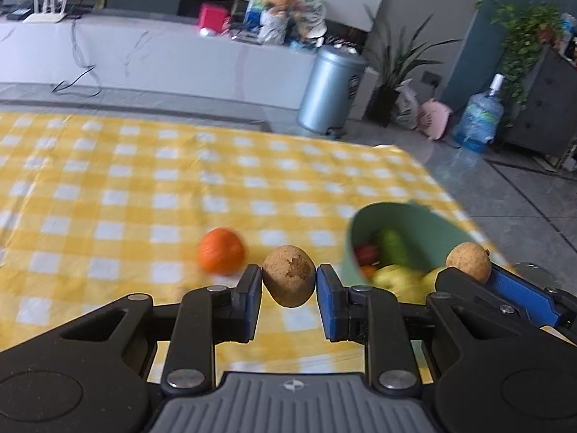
<question>Of the small brown fruit at (287, 269) and the rough brown round fruit at (470, 258), which has the smaller depth? Reply in plain English.</question>
<answer>For the small brown fruit at (287, 269) versus the rough brown round fruit at (470, 258), closer to the camera is the small brown fruit.</answer>
<question>Compared to 9.4cm, is the orange at (222, 252) wider?</question>
<answer>No</answer>
<question>the depth at the orange at (222, 252)? Reply in plain English.</question>
<answer>From the viewpoint of this photo, the orange at (222, 252) is 33.8cm away.</answer>
<question>I want to know how far the orange at (222, 252) is from the rough brown round fruit at (470, 258). Reply in plain English.</question>
<answer>The orange at (222, 252) and the rough brown round fruit at (470, 258) sit about 23.4cm from each other.</answer>
